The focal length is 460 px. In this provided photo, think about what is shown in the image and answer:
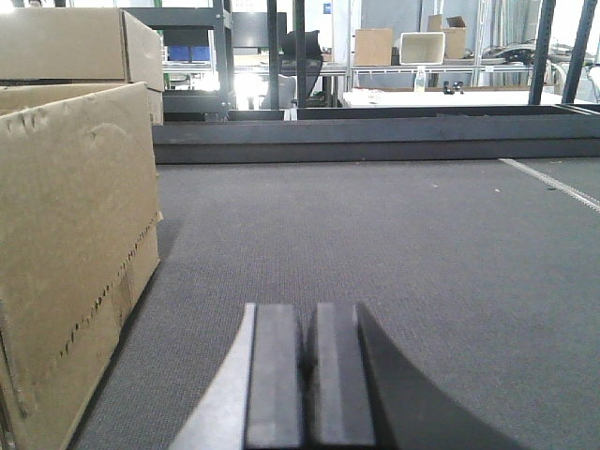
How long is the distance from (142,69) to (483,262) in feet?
2.56

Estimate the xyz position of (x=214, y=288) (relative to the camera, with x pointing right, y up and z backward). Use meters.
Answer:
(-0.084, -0.079, -0.463)

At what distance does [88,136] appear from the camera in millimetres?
309

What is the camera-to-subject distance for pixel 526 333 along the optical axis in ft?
1.27

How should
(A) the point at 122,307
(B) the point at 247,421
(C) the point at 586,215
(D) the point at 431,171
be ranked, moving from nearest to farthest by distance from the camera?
(B) the point at 247,421 → (A) the point at 122,307 → (C) the point at 586,215 → (D) the point at 431,171

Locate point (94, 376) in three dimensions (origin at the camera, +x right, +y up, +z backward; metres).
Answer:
(-0.139, -0.114, -0.318)

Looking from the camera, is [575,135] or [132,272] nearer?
[132,272]

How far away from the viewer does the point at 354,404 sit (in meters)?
0.08

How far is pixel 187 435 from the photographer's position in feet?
0.23

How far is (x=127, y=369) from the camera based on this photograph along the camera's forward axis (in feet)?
1.16

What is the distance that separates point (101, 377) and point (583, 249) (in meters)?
0.51

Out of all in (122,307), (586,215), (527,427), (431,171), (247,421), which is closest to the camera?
(247,421)

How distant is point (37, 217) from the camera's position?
24.2 cm

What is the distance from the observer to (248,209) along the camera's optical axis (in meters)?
0.68

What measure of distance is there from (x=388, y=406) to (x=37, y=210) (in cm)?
22.6

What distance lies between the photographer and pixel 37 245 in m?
0.24

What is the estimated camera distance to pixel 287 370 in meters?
0.09

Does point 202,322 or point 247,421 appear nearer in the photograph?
point 247,421

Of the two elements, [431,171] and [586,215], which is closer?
[586,215]

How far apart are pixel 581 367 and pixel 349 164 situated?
0.59 m

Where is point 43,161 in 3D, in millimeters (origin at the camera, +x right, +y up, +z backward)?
(-135, 25, -248)

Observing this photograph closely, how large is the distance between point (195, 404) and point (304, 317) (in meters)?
0.13

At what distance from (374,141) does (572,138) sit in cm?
40.4
